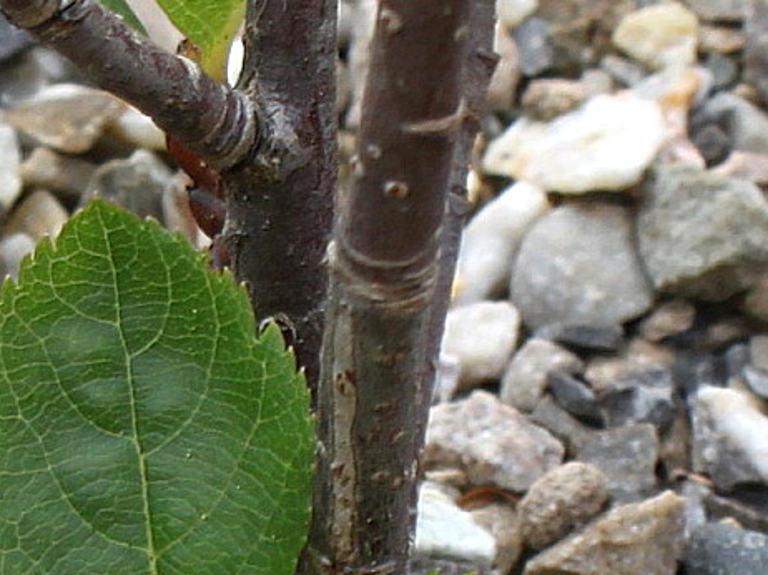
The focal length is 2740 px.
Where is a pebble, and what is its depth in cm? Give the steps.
Pixel: (582, 147)
Opposite edges: (482, 167), (667, 130)
Size in pixels = √((667 − 482)² + (167 − 130)²) = 189 px
True size ≈ 2.4 cm
Distance = focal length × true size ÷ size in pixels = 2740 × 2.4 ÷ 189 = 34.8 cm
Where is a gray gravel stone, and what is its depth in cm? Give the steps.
Pixel: (580, 268)
Opposite edges: (511, 293), (634, 250)
Size in pixels = √((634 − 511)² + (293 − 250)²) = 130 px
True size ≈ 1.6 cm
Distance = focal length × true size ÷ size in pixels = 2740 × 1.6 ÷ 130 = 33.7 cm
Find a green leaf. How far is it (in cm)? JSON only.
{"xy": [135, 457], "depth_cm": 21.6}
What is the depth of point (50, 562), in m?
0.218
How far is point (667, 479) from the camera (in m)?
0.307
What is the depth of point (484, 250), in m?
0.342
